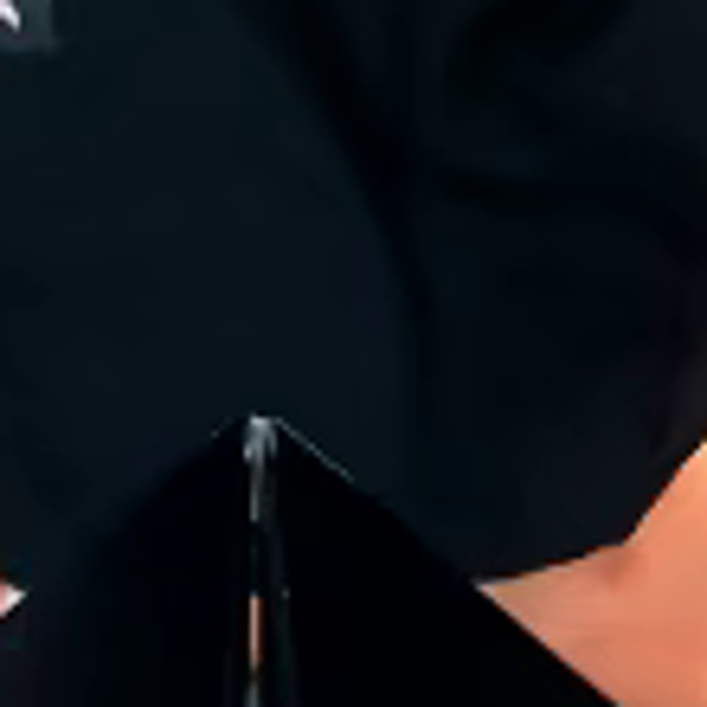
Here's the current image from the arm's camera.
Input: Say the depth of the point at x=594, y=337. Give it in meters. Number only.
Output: 0.321
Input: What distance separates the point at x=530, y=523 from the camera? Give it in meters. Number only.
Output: 0.334
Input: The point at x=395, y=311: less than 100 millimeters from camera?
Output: no
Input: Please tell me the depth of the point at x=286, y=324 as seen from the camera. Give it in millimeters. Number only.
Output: 329
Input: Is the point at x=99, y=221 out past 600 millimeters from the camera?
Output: no
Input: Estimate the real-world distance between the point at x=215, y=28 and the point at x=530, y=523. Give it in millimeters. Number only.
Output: 130
